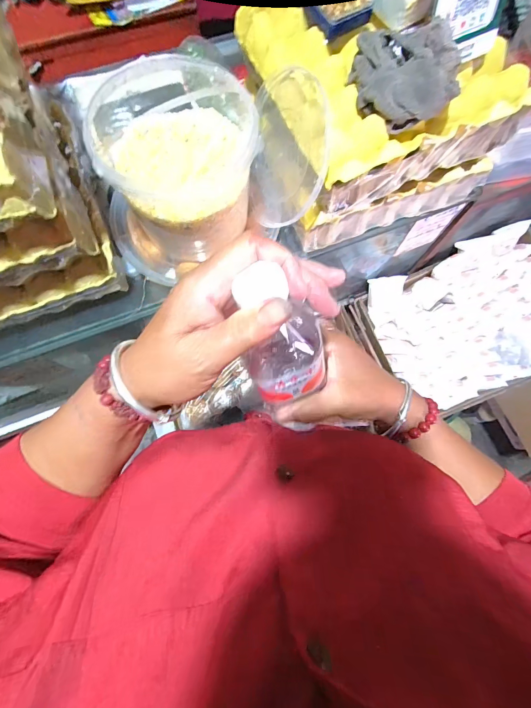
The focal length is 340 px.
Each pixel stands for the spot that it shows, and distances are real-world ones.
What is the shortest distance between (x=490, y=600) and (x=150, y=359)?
0.738 ft

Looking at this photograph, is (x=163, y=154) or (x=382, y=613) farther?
(x=163, y=154)

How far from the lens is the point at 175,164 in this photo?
1.292ft

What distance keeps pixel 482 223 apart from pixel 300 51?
1.728 feet

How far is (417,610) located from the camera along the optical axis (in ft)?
0.543

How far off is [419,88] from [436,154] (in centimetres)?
9.3

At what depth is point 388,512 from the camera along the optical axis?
21.7cm

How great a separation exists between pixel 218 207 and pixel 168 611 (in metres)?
0.364

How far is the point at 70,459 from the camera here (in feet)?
0.766

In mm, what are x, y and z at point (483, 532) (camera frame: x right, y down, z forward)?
(145, 119, 224)

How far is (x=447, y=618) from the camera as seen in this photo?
0.535 feet

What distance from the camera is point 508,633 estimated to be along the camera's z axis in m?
0.159

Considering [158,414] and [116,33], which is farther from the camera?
[116,33]

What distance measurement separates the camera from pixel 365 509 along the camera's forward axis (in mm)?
218

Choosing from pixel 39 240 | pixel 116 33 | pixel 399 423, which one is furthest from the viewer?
pixel 116 33

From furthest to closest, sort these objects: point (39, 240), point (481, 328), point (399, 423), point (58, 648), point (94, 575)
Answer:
point (481, 328) > point (39, 240) > point (399, 423) > point (94, 575) > point (58, 648)

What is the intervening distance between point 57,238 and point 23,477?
23.4cm

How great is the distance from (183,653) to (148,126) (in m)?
0.481

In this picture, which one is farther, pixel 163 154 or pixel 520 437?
pixel 520 437

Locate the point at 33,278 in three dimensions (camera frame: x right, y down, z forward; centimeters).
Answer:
(-28.5, -9.3, 41.2)

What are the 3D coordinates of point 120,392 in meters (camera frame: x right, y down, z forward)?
(-0.091, 0.024, 0.210)

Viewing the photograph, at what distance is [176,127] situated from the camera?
39.8 cm

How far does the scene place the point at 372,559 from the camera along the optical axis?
188mm
